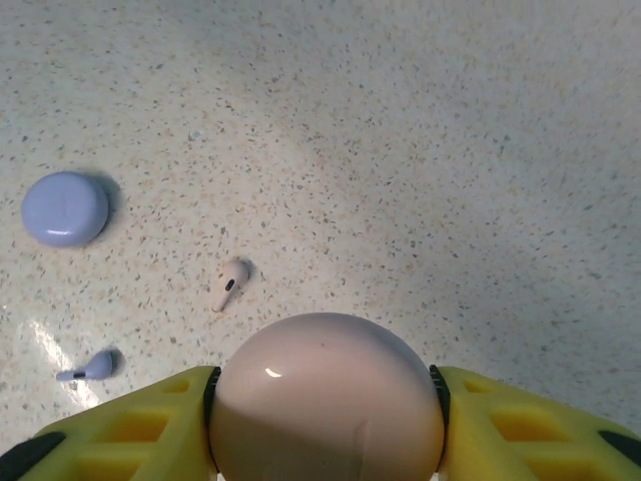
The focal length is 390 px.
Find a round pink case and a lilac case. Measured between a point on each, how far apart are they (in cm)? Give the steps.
Round pink case: pixel (326, 401), depth ≈ 7.1 cm
Lilac case: pixel (65, 207), depth ≈ 23.8 cm
Difference in the image plane ≈ 16.6 cm
Depth difference = 23.8 − 7.1 = 16.7 cm
Total distance = √(difference in the image plane² + depth difference²) = √(16.6² + 16.7²) = 23.5 cm
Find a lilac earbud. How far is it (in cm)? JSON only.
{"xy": [90, 368], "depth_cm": 22.2}
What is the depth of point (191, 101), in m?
0.279
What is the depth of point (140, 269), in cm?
24.8
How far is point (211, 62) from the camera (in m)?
0.287
